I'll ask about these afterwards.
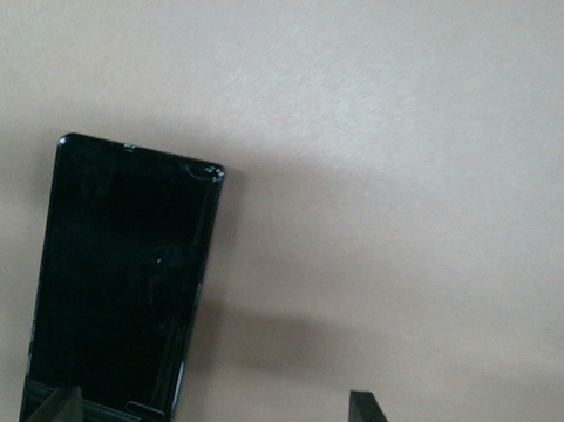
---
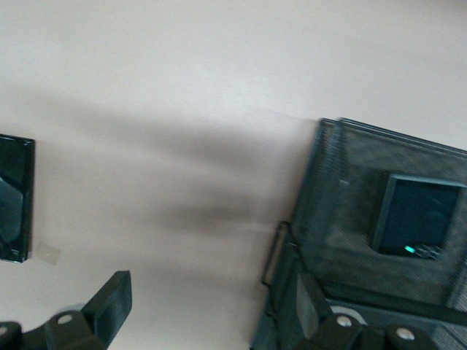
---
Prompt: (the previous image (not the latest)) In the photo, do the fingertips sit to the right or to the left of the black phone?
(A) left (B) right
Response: B

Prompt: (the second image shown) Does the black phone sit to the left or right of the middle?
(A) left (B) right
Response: B

